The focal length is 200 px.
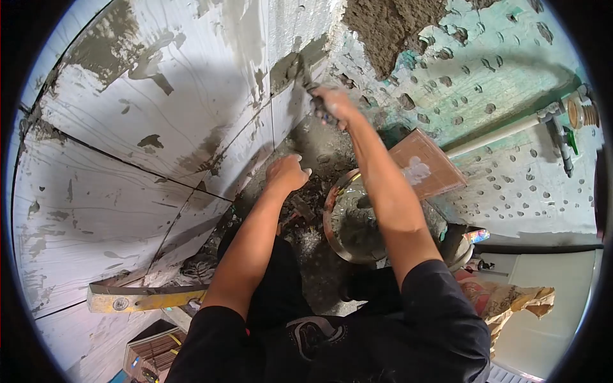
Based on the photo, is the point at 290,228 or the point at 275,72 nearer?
the point at 275,72

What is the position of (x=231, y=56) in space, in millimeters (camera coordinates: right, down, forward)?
(-97, -174, 191)

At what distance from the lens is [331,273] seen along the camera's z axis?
2.380 feet

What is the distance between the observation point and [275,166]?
41.5 centimetres

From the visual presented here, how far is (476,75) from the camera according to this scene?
236 mm

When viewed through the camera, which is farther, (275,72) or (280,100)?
(280,100)

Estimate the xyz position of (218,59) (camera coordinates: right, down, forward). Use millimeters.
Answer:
(-107, -160, 176)

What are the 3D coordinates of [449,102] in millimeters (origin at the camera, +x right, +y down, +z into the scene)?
(348, -226, 351)

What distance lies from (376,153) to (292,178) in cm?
16.7

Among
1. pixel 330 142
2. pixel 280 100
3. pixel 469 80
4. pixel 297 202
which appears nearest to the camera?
pixel 469 80

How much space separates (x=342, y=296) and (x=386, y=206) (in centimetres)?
55.6

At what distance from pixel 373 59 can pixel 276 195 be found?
427 mm

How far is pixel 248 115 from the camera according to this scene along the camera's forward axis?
36.3 cm

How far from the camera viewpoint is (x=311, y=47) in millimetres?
396

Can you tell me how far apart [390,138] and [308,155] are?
329mm

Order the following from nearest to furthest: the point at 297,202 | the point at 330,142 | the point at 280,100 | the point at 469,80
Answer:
1. the point at 469,80
2. the point at 280,100
3. the point at 297,202
4. the point at 330,142

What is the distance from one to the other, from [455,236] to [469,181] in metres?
0.385

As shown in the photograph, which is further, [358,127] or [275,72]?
[275,72]

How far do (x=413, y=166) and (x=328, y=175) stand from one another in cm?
32.1

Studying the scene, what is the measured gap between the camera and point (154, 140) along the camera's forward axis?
0.173m

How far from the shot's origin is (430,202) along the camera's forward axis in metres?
0.807

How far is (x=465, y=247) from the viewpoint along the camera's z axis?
677 millimetres

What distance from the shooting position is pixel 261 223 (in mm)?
339
